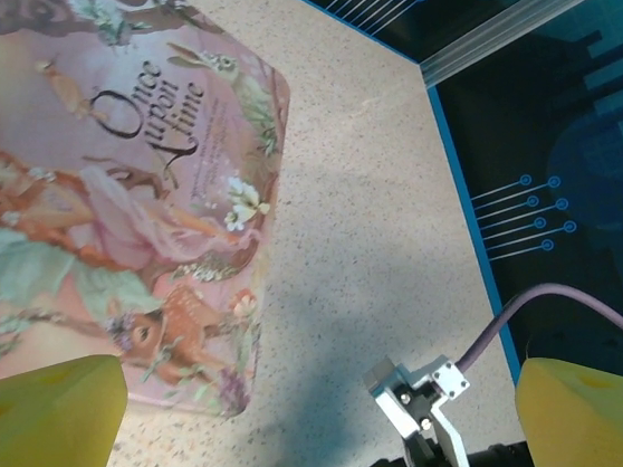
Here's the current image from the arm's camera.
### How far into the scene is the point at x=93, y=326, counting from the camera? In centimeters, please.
Around 18.7 cm.

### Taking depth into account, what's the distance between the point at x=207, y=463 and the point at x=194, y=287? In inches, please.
roughly 5.5 in

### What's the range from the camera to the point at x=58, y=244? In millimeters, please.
Looks like 186 mm.

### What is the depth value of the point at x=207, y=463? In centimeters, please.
I'd say 29.3 cm.

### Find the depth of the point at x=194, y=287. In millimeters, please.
Depth: 228 mm.

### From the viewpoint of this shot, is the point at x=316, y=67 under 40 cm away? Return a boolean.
False

